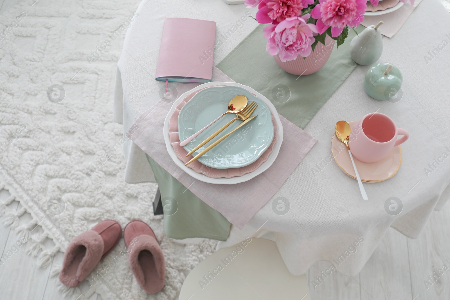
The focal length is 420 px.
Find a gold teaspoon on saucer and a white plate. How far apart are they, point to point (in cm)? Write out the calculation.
Gold teaspoon on saucer: at (343, 138), depth ≈ 93.9 cm
White plate: at (234, 178), depth ≈ 88.6 cm
Offset in the image plane ≈ 26.1 cm
Depth offset = 93.9 − 88.6 = 5.3 cm
Distance = √(offset in the image plane² + depth offset²) = √(26.1² + 5.3²) = 26.6 cm
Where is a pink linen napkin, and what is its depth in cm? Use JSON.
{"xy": [224, 194], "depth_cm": 88.7}
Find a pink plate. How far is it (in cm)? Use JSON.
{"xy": [201, 166], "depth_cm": 89.8}
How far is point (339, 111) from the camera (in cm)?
98.7
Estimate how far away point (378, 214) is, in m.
0.88
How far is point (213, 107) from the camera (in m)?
0.95
